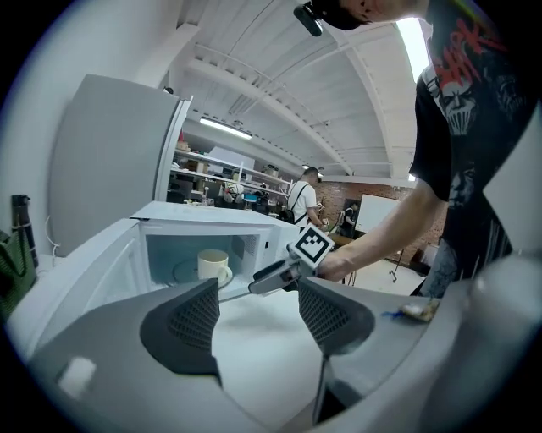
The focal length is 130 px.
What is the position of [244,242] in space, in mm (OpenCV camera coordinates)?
(-99, 98, 441)

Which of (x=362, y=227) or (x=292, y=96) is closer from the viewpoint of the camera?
(x=292, y=96)

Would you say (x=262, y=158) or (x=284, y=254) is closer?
(x=284, y=254)

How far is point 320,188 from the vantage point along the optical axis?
516.1 centimetres

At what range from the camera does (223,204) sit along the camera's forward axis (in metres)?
1.91

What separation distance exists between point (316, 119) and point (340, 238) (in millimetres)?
2448

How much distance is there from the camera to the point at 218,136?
10.758 ft

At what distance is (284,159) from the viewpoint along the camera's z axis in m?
4.76

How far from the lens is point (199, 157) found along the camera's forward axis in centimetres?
282.8

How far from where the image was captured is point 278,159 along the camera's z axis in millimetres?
4608

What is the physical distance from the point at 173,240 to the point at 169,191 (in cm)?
177.2

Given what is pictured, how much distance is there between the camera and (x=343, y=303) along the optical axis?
2.46 inches

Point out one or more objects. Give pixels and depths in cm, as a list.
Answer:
- cream cup (212, 265): 30.4 cm

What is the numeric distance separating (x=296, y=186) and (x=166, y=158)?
54.54 inches

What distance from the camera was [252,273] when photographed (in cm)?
38.8

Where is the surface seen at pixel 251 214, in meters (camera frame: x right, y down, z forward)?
(-0.084, -0.002, 0.498)

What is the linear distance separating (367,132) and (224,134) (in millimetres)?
3747

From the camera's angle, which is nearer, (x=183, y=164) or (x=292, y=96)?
(x=292, y=96)
